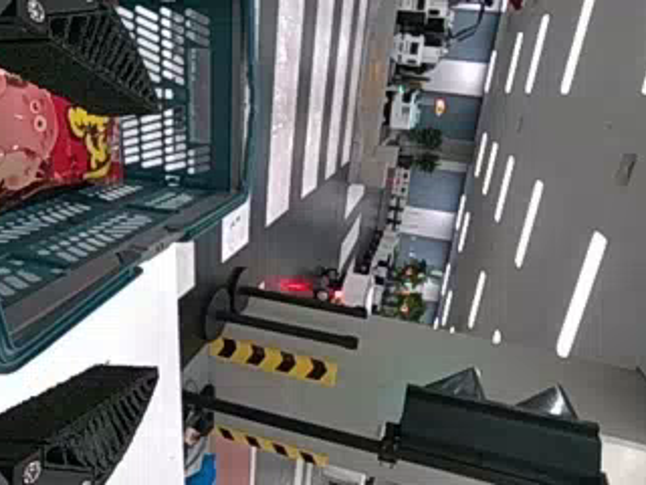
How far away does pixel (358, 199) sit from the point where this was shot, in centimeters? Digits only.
822.4
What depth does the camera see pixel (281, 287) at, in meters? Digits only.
4.096
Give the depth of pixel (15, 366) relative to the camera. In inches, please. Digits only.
7.8
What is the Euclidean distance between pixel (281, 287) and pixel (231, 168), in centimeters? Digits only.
370.5
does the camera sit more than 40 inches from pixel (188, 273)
Yep.
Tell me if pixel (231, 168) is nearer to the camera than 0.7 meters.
Yep.
